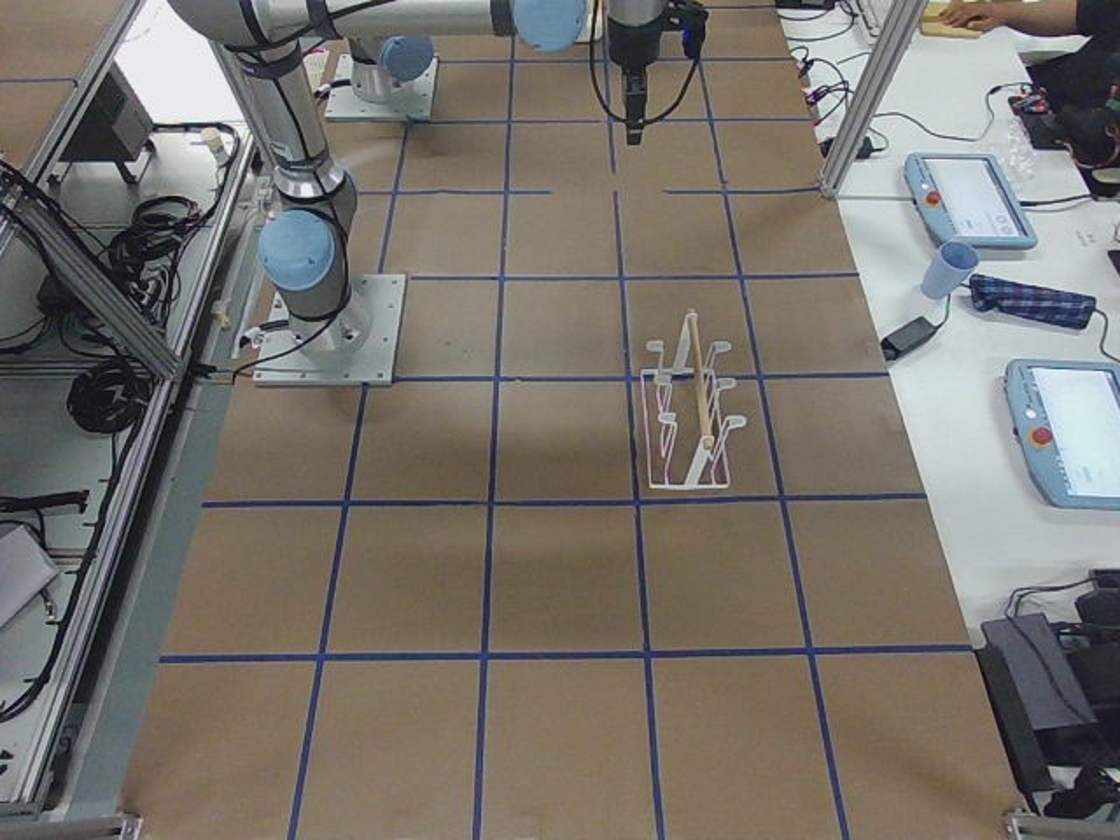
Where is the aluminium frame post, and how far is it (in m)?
(895, 39), 1.110 m
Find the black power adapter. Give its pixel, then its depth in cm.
(893, 343), 127.4 cm
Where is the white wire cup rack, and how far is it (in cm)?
(690, 438), 111.8 cm
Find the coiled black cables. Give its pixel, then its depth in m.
(112, 394), 1.990 m
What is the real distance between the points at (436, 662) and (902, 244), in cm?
130.4
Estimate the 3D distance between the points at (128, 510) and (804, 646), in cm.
174.4
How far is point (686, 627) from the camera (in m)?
0.96
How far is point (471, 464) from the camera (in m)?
1.10
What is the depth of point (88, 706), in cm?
166.5
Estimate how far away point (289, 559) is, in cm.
101.5
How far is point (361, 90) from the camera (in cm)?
154.9
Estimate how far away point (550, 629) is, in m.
0.96
